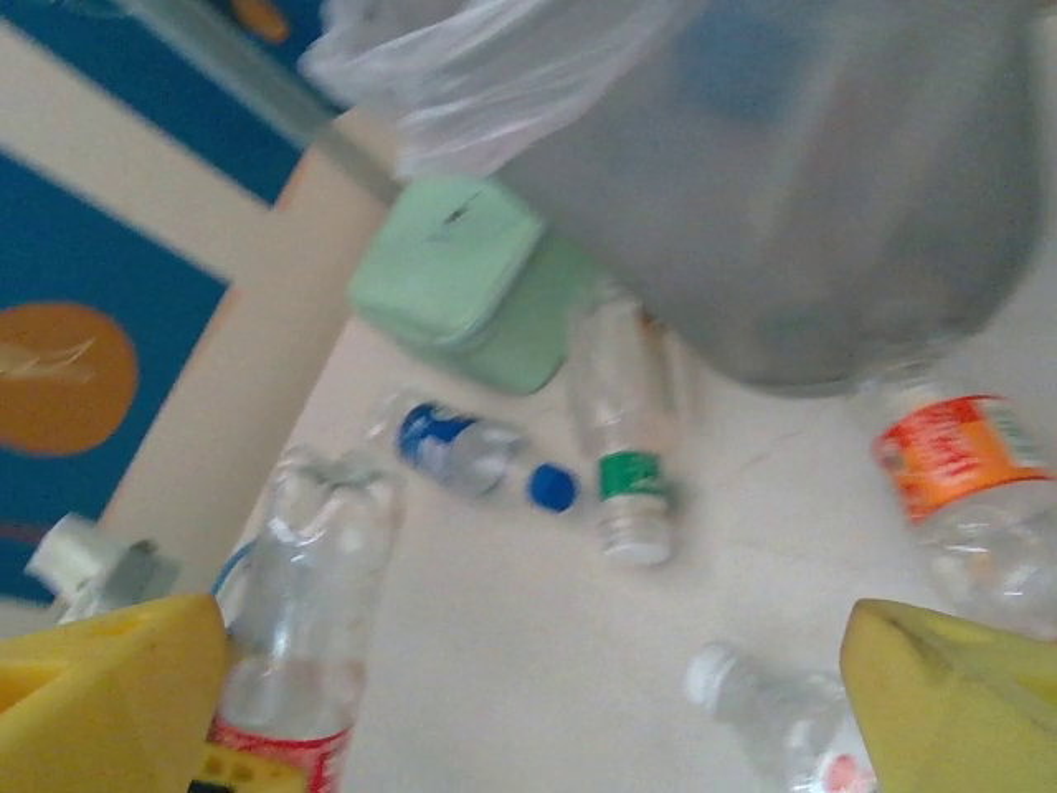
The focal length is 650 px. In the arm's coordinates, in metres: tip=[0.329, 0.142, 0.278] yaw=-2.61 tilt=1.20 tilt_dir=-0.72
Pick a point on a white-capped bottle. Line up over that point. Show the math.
White-capped bottle: at (777, 702)
Going straight down, the gripper lands at: (936, 779)
Error right in the image: about -0.050 m
Error up in the image: about 0.029 m
Image right, in the arm's axes = (cos(yaw), sin(yaw)) = (cos(-2.61), sin(-2.61)) = (-0.862, -0.507)
Image up, in the arm's axes = (-sin(yaw), cos(yaw)) = (0.507, -0.862)
Move = error right * image right + error up * image up = -0.050 * (-0.862, -0.507) + 0.029 * (0.507, -0.862) = (0.058, 0.000) m
Goal = tip + move = (0.329, 0.142) + (0.058, 0.000) = (0.387, 0.142) m
Length of the move = sqrt(0.058^2 + 0.000^2) = 0.058 m
Lined up already (within 0.02 m)? 0.058 >= 0.02, so no
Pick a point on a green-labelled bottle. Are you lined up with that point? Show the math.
Green-labelled bottle: at (630, 446)
Going straight down, the gripper lands at: (936, 779)
Error right in the image: about -0.100 m
Error up in the image: about 0.173 m
Image right, in the arm's axes = (cos(yaw), sin(yaw)) = (cos(-2.61), sin(-2.61)) = (-0.862, -0.507)
Image up, in the arm's axes = (-sin(yaw), cos(yaw)) = (0.507, -0.862)
Move = error right * image right + error up * image up = -0.100 * (-0.862, -0.507) + 0.173 * (0.507, -0.862) = (0.174, -0.098) m
Goal = tip + move = (0.329, 0.142) + (0.174, -0.098) = (0.503, 0.044) m
Length of the move = sqrt(0.174^2 + (-0.098)^2) = 0.200 m
Lined up (within 0.02 m)? 0.200 >= 0.02, so no
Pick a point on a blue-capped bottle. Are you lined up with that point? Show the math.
Blue-capped bottle: at (471, 453)
Going straight down, the gripper lands at: (936, 779)
Error right in the image: about -0.230 m
Error up in the image: about 0.214 m
Image right, in the arm's axes = (cos(yaw), sin(yaw)) = (cos(-2.61), sin(-2.61)) = (-0.862, -0.507)
Image up, in the arm's axes = (-sin(yaw), cos(yaw)) = (0.507, -0.862)
Move = error right * image right + error up * image up = -0.230 * (-0.862, -0.507) + 0.214 * (0.507, -0.862) = (0.307, -0.068) m
Goal = tip + move = (0.329, 0.142) + (0.307, -0.068) = (0.636, 0.074) m
Length of the move = sqrt(0.307^2 + (-0.068)^2) = 0.314 m
Lined up (within 0.02 m)? 0.314 >= 0.02, so no
